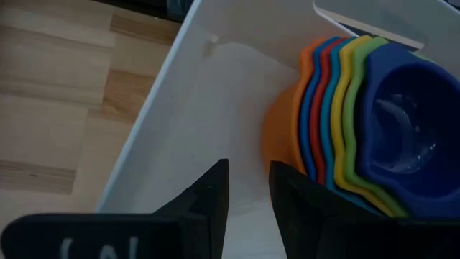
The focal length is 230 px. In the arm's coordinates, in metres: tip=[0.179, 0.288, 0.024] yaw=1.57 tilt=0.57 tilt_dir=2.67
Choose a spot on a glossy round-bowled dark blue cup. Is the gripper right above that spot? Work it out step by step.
Glossy round-bowled dark blue cup: pixel (407, 105)
Going straight down, the gripper lands at: (233, 171)
Offset right in the picture ≈ 0.069 m
Offset up in the picture ≈ 0.030 m
Picture right, in the arm's axes = (cos(yaw), sin(yaw)) = (cos(1.57), sin(1.57)) = (0.001, 1.000)
Picture up, in the arm's axes = (-sin(yaw), cos(yaw)) = (-1.000, 0.001)
Move = offset right × picture right + offset up × picture up = 0.069 × (0.001, 1.000) + 0.030 × (-1.000, 0.001) = (-0.030, 0.069) m
Goal = tip + move = (0.179, 0.288) + (-0.030, 0.069) = (0.149, 0.357) m
Length of the move = √((-0.030)² + 0.069²) = 0.075 m
Lined up (within 0.02 m)? 0.075 ≥ 0.02, so no
